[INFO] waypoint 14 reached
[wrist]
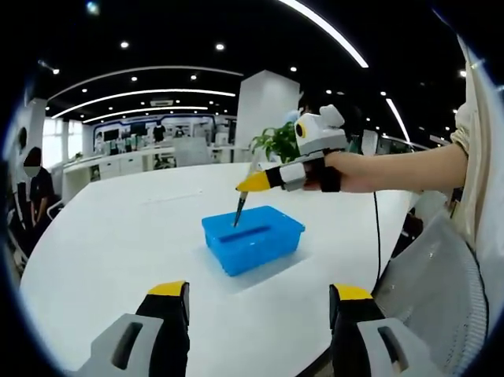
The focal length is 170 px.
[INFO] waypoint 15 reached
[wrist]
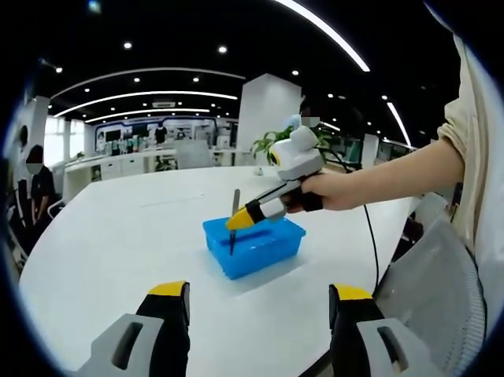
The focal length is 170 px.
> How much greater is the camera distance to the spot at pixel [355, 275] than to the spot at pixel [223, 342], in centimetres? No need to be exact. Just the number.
12
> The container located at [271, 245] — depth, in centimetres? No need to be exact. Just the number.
27
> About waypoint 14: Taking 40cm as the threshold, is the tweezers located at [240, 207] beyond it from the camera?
Nope.
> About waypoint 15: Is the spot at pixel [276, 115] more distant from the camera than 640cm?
Nope.
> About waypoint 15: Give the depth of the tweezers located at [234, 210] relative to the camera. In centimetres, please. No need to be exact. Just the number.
27
